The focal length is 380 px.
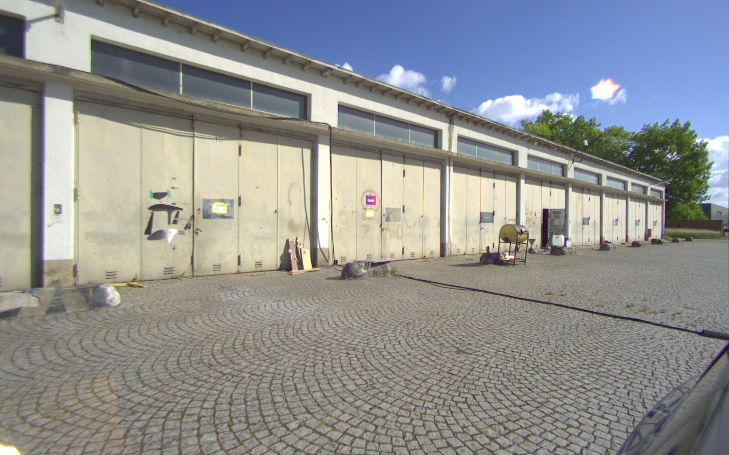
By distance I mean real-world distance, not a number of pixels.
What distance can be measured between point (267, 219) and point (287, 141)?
212 cm

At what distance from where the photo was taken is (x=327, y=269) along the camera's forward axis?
10229 millimetres

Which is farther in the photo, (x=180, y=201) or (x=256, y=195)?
(x=256, y=195)

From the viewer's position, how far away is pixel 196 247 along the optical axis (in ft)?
28.8

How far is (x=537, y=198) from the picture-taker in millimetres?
19869

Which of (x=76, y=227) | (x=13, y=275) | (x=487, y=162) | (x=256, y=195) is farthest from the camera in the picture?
(x=487, y=162)

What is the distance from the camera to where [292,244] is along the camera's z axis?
33.8 ft

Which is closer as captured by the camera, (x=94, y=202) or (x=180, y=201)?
(x=94, y=202)

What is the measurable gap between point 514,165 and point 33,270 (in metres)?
18.1

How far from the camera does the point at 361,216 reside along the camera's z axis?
12031 millimetres

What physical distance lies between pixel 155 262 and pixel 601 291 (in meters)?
9.63

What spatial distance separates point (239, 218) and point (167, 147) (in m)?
2.25

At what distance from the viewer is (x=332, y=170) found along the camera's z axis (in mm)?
11328

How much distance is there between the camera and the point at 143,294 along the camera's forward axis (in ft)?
22.4

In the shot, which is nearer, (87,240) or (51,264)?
(51,264)

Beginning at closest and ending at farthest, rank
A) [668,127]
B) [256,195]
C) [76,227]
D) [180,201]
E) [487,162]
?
[76,227], [180,201], [256,195], [487,162], [668,127]

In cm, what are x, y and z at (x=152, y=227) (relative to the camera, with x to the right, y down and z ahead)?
(-451, 10, 819)

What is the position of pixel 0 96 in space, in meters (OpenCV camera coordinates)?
(-6.31, -2.14, 6.63)

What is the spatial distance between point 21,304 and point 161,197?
12.0ft

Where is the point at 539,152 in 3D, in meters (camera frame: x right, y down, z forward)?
(9.41, -3.55, 19.72)

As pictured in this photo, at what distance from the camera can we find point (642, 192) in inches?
1244

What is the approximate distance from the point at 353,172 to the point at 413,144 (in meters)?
2.57

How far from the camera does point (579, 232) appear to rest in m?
23.7
